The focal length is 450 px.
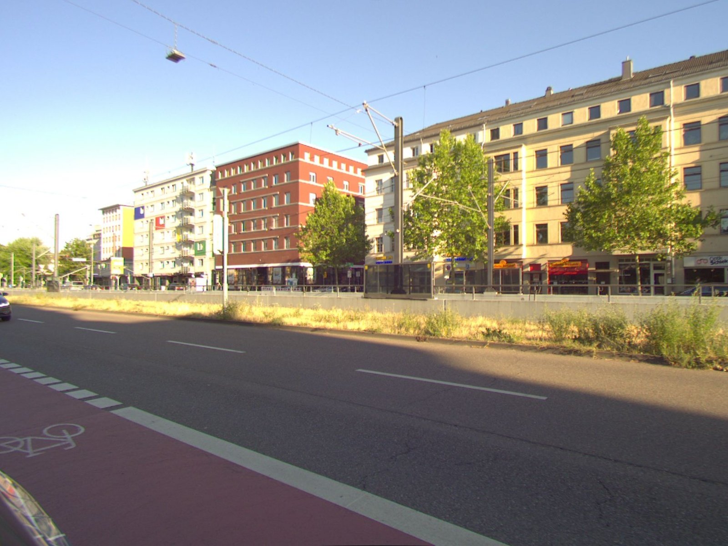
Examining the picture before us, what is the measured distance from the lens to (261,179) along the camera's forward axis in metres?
68.8

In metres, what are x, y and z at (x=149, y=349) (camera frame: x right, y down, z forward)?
(-4.64, 1.61, 10.00)

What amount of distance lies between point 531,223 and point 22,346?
39.6 m

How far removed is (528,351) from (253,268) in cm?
6444

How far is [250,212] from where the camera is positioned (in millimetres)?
70158

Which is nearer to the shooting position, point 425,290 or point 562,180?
point 425,290

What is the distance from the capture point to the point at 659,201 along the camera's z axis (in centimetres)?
2836

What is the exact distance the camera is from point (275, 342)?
10404 mm

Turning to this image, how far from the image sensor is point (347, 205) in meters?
50.4

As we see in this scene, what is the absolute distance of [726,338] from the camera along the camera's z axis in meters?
6.63

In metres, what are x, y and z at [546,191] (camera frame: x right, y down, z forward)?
(16.88, -7.34, 41.36)

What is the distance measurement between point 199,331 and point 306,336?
12.8ft

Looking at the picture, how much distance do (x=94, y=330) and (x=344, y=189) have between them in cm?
5879

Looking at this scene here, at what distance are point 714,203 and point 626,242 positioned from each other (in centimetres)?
1019

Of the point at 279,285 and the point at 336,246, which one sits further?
the point at 279,285

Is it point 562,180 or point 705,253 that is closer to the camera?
point 705,253

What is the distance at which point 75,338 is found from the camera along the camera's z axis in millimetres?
12250

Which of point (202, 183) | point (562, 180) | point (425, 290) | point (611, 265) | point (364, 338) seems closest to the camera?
point (364, 338)

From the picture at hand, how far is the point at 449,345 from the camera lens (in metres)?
9.39

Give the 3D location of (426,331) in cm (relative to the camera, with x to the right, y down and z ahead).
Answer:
(148, 135, 1071)

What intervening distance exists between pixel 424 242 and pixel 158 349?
99.9 feet

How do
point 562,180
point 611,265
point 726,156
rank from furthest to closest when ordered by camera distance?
point 611,265 > point 562,180 > point 726,156

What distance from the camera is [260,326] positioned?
532 inches
